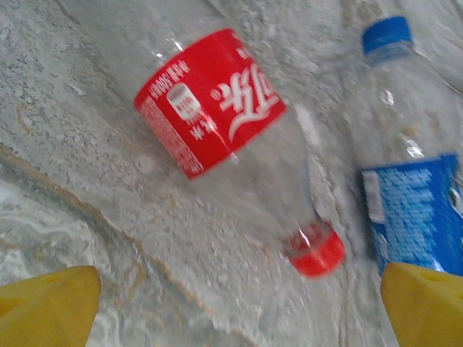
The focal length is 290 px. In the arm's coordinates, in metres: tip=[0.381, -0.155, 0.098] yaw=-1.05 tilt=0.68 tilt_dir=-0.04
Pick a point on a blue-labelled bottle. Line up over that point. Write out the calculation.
Blue-labelled bottle: pixel (415, 209)
Where the gripper would land: (185, 248)
Offset right in the picture ≈ 0.126 m
Offset up in the picture ≈ 0.022 m
Picture right, in the arm's axes = (cos(yaw), sin(yaw)) = (cos(-1.05), sin(-1.05)) = (0.498, -0.867)
Picture up, in the arm's axes = (-sin(yaw), cos(yaw)) = (0.867, 0.498)
Move = offset right × picture right + offset up × picture up = 0.126 × (0.498, -0.867) + 0.022 × (0.867, 0.498) = (0.082, -0.098) m
Target = tip + move = (0.381, -0.155) + (0.082, -0.098) = (0.463, -0.253) m
Length of the move = √(0.082² + (-0.098)²) = 0.128 m
Lined up already (within 0.02 m)? 0.128 ≥ 0.02, so no
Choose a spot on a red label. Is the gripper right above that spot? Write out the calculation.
Red label: pixel (217, 108)
Where the gripper would land: (185, 248)
Offset right in the picture ≈ -0.003 m
Offset up in the picture ≈ 0.064 m
Picture right, in the arm's axes = (cos(yaw), sin(yaw)) = (cos(-1.05), sin(-1.05)) = (0.498, -0.867)
Picture up, in the arm's axes = (-sin(yaw), cos(yaw)) = (0.867, 0.498)
Move = offset right × picture right + offset up × picture up = -0.003 × (0.498, -0.867) + 0.064 × (0.867, 0.498) = (0.054, 0.034) m
Target = tip + move = (0.381, -0.155) + (0.054, 0.034) = (0.435, -0.121) m
Length of the move = √(0.054² + 0.034²) = 0.064 m
Lined up (within 0.02 m)? 0.064 ≥ 0.02, so no
